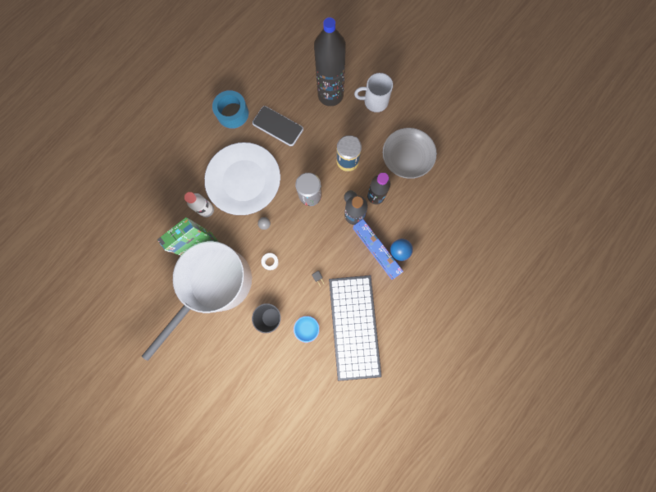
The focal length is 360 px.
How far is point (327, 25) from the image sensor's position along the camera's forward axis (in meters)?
0.902

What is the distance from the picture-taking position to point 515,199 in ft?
3.732

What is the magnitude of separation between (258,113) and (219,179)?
25.9 cm

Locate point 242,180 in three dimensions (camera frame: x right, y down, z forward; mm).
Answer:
(-279, -212, 1160)

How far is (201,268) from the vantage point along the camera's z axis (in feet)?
3.659

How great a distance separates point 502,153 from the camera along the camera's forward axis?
3.818 ft

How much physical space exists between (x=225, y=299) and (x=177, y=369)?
249 mm

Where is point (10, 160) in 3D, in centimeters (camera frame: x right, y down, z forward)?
(-106.3, -28.7, 119.1)

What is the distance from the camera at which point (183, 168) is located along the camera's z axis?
117.5cm

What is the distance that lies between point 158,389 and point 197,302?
28.1 centimetres

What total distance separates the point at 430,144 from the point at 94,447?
136.7cm

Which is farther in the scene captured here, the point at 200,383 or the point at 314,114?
the point at 314,114

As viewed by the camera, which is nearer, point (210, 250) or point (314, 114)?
point (210, 250)

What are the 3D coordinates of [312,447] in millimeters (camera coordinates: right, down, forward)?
(-46, 581, 1028)

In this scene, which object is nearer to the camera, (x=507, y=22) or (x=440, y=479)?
(x=440, y=479)

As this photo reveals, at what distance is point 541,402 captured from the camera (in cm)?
103.7

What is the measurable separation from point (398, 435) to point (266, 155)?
3.094 ft

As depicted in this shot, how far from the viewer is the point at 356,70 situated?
1223 mm

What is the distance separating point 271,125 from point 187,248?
0.492m

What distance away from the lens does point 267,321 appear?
1085mm

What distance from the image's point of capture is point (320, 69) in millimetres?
1030
